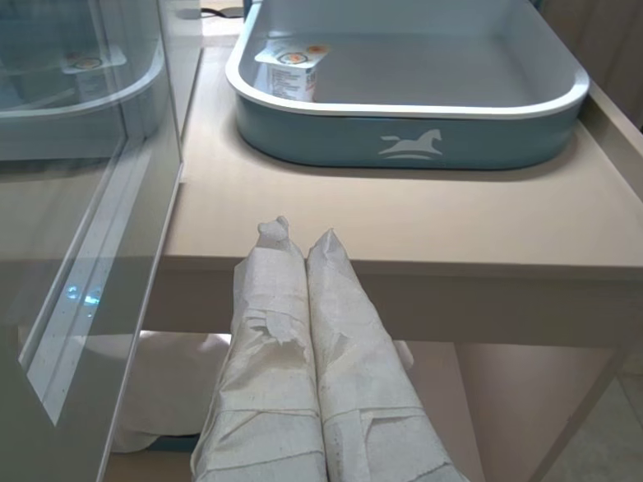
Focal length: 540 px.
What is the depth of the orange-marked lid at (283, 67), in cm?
54.9
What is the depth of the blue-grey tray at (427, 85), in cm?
50.4
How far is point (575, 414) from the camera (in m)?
0.554
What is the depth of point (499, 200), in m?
0.463
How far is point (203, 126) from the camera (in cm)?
56.3
